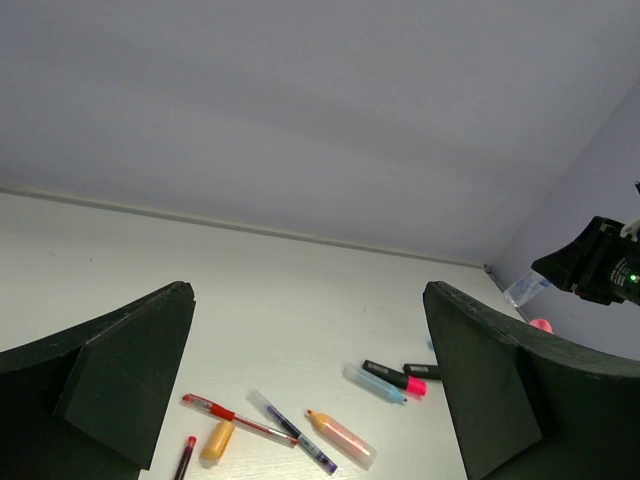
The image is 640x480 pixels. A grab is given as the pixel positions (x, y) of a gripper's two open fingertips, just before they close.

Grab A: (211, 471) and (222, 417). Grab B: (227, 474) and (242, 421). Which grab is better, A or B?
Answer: A

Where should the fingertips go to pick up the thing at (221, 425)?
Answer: [[201, 435], [234, 451]]

